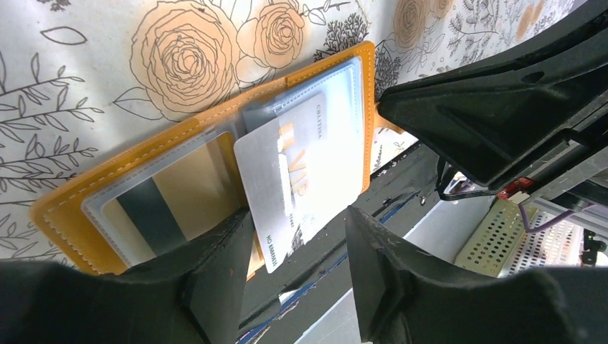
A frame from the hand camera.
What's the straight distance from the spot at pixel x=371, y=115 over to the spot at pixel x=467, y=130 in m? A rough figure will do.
0.05
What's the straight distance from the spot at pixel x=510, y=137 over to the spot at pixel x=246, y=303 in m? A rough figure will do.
0.18
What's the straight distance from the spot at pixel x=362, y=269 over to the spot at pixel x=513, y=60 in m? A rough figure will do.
0.14
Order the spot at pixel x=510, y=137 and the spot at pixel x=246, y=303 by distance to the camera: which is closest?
spot at pixel x=510, y=137
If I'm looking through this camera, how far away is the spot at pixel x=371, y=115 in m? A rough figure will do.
0.19
